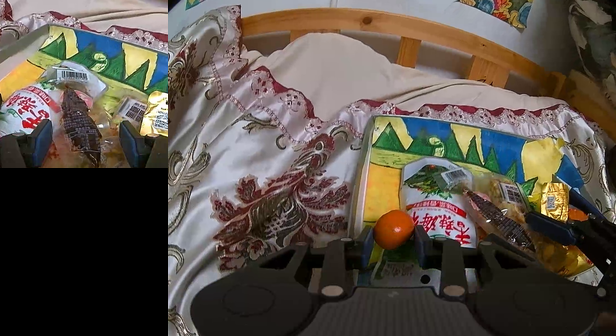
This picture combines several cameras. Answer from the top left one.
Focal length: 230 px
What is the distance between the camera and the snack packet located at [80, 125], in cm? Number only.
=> 14.5
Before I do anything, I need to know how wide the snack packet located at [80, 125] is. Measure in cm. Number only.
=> 2.0
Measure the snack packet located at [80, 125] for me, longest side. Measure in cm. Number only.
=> 5.9
